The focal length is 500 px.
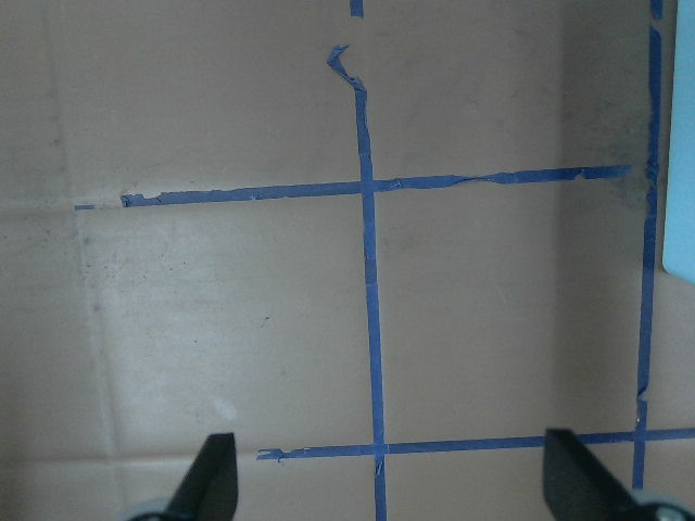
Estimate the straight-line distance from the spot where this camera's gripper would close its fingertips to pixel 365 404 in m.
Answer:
0.308

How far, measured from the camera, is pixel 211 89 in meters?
0.411

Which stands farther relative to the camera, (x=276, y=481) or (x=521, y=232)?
(x=276, y=481)

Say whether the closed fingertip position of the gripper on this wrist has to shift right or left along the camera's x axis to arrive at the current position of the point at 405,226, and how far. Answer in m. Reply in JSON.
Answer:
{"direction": "right", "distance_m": 0.033}

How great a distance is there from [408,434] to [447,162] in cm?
24.9

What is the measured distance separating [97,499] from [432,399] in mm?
335

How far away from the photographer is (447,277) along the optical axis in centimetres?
43.7

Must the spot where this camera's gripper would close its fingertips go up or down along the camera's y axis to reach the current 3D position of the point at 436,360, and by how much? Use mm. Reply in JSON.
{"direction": "down", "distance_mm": 33}

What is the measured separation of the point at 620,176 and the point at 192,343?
15.63 inches

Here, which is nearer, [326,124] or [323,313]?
[326,124]

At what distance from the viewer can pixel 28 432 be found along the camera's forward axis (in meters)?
0.467

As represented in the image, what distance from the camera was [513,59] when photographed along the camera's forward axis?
0.404 metres

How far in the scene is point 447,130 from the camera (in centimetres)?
41.5

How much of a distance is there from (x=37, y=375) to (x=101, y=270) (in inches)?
4.69

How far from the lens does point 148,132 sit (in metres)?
0.418

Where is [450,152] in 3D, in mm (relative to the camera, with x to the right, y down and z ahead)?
(80, -87, 418)

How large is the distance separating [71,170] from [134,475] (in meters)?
0.287

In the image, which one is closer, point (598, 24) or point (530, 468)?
point (598, 24)

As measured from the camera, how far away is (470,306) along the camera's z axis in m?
0.441

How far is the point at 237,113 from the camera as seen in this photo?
41.4 cm

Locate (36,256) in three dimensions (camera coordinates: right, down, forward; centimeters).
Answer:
(-27.8, 0.0, 43.7)

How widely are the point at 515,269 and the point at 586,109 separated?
14.4 cm

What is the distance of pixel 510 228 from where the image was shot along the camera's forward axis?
1.406 feet

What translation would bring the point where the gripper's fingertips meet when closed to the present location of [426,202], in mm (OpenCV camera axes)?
(50, -106, 266)

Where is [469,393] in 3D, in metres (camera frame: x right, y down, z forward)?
(0.105, 0.124, 0.456)
